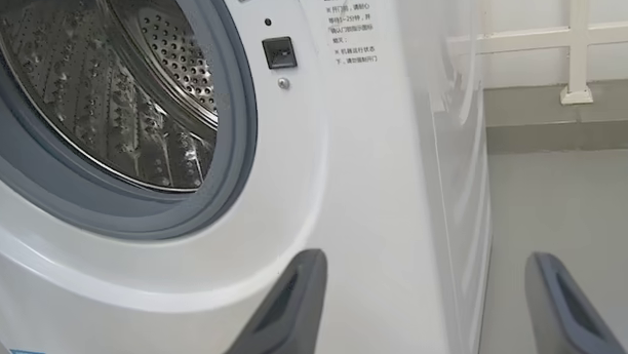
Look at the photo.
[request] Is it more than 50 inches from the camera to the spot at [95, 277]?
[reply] No.
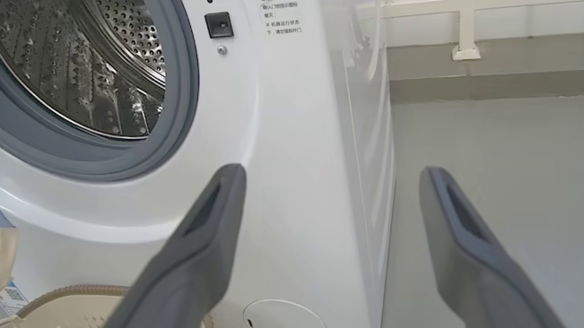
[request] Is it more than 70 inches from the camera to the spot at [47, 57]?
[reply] No.
